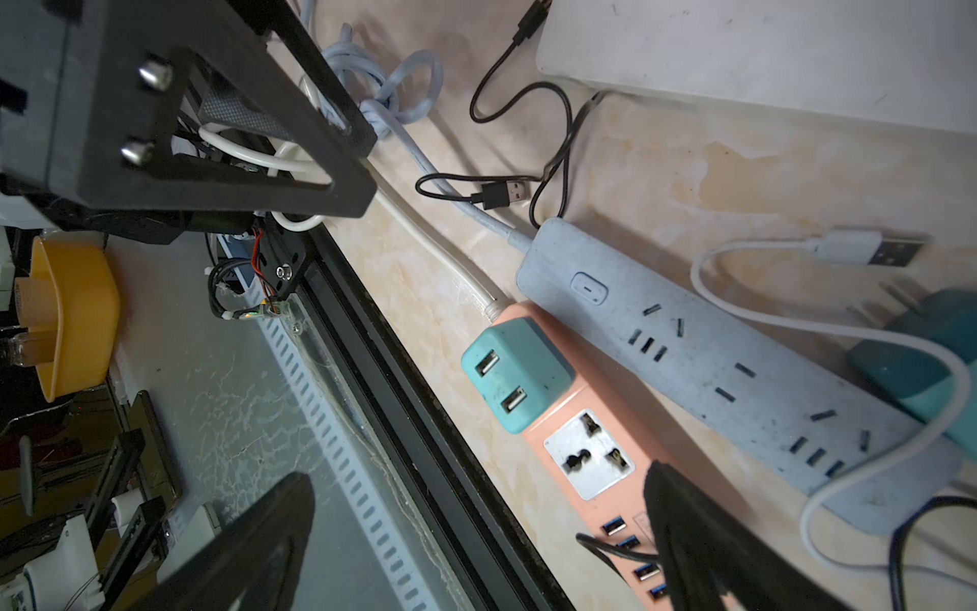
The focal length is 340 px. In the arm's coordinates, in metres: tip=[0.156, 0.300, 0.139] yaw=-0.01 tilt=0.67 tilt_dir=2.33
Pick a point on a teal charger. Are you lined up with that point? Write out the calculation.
Teal charger: pixel (520, 374)
Spot straight below the gripper: (568, 401)
Offset right in the picture ≈ -0.009 m
Offset up in the picture ≈ 0.021 m
Picture right, in the arm's axes = (cos(yaw), sin(yaw)) = (cos(-0.01), sin(-0.01)) = (1.000, -0.010)
Picture up, in the arm's axes = (-sin(yaw), cos(yaw)) = (0.010, 1.000)
Move = offset right × picture right + offset up × picture up = -0.009 × (1.000, -0.010) + 0.021 × (0.010, 1.000) = (-0.009, 0.021) m
Goal = tip + move = (0.156, 0.300) + (-0.009, 0.021) = (0.147, 0.321) m
Length of the move = √((-0.009)² + 0.021²) = 0.023 m
Lined up (within 0.02 m)? 0.023 ≥ 0.02, so no
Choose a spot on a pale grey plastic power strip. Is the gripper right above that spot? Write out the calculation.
Pale grey plastic power strip: pixel (809, 423)
Spot straight below the gripper: (568, 401)
Offset right in the picture ≈ 0.095 m
Offset up in the picture ≈ 0.004 m
Picture right, in the arm's axes = (cos(yaw), sin(yaw)) = (cos(-0.01), sin(-0.01)) = (1.000, -0.010)
Picture up, in the arm's axes = (-sin(yaw), cos(yaw)) = (0.010, 1.000)
Move = offset right × picture right + offset up × picture up = 0.095 × (1.000, -0.010) + 0.004 × (0.010, 1.000) = (0.095, 0.003) m
Goal = tip + move = (0.156, 0.300) + (0.095, 0.003) = (0.251, 0.303) m
Length of the move = √(0.095² + 0.003²) = 0.095 m
Lined up (within 0.02 m)? 0.095 ≥ 0.02, so no
